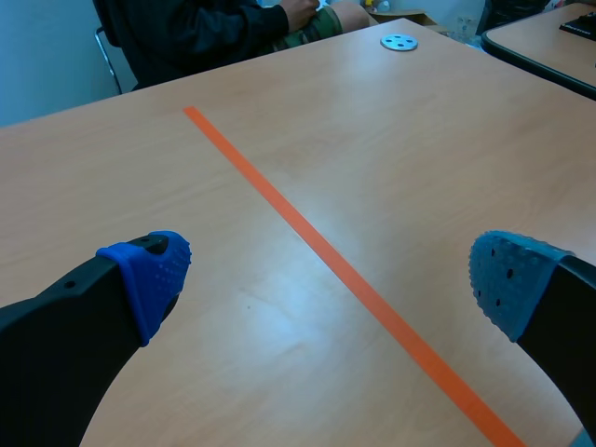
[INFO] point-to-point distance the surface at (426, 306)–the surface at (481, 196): 0.180 m.
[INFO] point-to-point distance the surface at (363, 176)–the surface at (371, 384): 0.251 m.
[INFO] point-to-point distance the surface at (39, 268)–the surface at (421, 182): 0.427 m.
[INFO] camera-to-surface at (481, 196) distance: 0.440 m.
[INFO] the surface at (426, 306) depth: 0.341 m.
